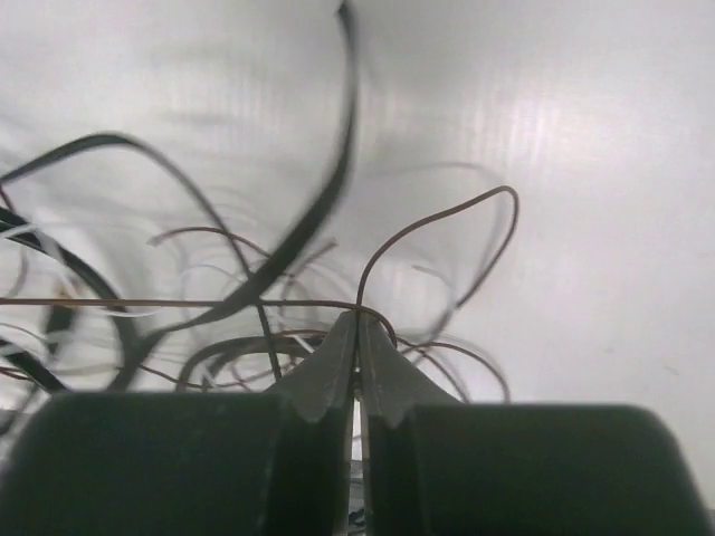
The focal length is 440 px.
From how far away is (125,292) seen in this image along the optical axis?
236 millimetres

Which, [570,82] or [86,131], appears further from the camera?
[86,131]

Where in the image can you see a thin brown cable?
[444, 213]

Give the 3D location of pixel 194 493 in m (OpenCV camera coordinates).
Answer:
(-0.012, 0.016, 0.030)

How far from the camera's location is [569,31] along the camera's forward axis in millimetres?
179

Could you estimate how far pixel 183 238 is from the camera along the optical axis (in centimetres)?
22.0

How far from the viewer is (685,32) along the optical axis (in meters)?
0.176

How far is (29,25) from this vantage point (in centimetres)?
19.6

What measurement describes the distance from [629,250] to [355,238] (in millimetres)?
127

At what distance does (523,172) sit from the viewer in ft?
0.643

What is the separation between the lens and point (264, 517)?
33 mm

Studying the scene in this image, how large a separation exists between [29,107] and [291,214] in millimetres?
135

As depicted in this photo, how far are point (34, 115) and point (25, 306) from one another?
10.7 centimetres

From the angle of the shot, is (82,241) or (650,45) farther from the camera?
(82,241)

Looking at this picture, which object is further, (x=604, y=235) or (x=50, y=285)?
(x=50, y=285)

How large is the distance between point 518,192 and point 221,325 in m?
0.163

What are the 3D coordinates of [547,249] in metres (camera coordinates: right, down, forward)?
(0.086, -0.008, 0.206)

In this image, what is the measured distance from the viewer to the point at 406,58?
0.186 m
